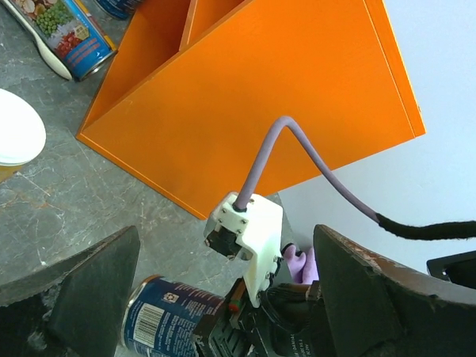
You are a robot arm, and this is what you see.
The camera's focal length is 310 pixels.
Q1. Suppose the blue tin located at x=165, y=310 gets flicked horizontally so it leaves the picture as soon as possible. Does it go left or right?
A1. Left.

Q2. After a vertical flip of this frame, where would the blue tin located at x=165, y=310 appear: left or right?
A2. Left.

